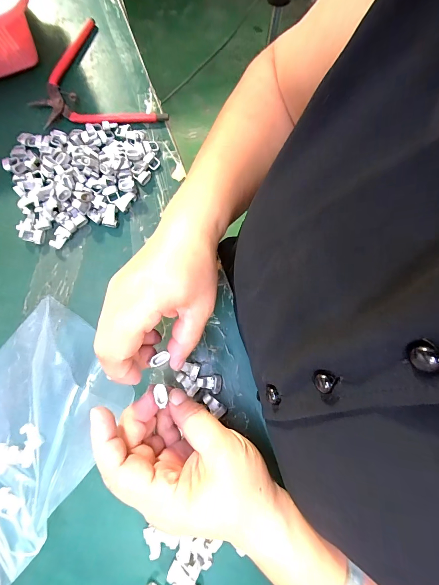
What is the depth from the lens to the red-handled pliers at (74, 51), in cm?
31.9
